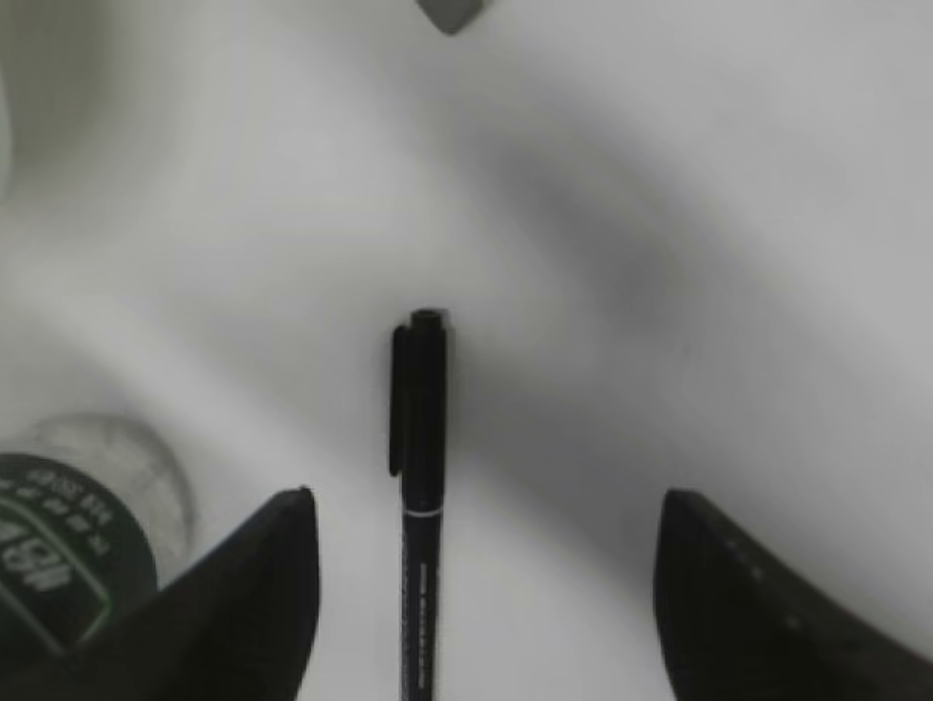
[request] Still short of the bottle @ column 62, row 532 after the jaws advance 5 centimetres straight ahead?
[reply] no
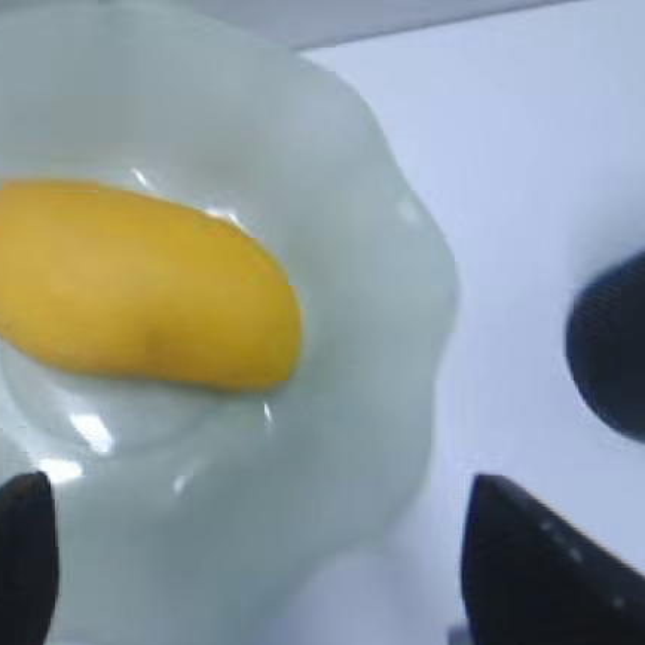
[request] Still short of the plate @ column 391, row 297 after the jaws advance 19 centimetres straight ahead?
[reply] no
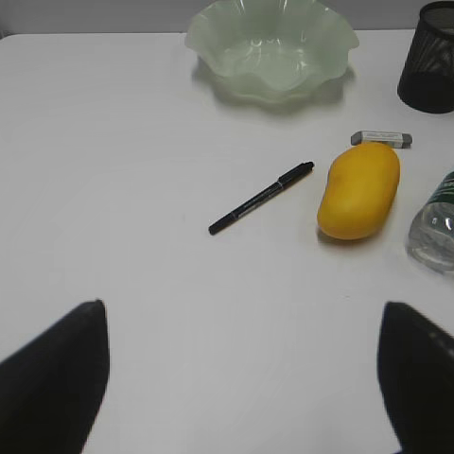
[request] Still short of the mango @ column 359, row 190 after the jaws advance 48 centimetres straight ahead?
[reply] no
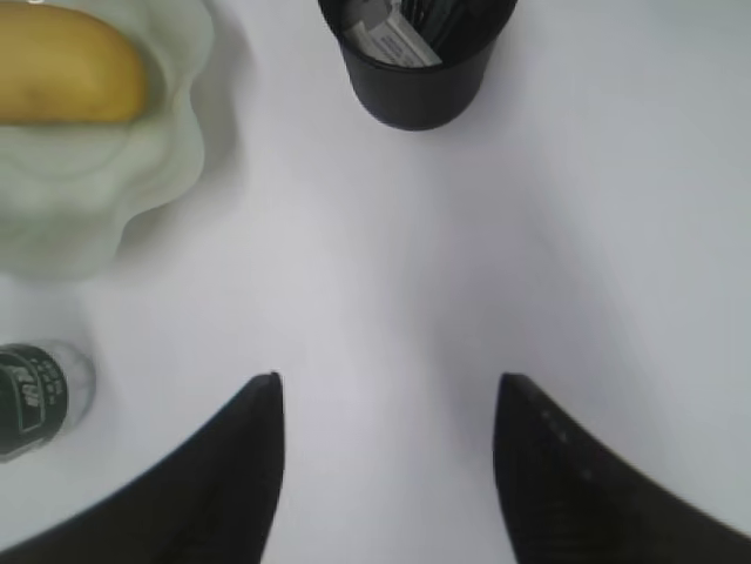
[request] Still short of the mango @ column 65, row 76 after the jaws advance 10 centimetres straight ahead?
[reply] yes
